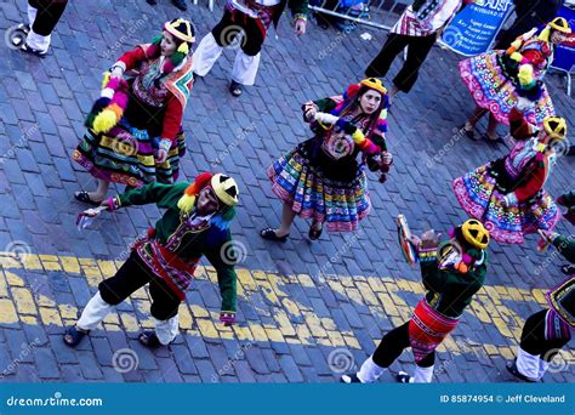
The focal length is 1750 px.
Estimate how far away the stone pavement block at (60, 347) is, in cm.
1298.4
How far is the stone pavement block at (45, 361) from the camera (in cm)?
1268.0
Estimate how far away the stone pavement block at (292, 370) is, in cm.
1465.6
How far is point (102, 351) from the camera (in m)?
13.312
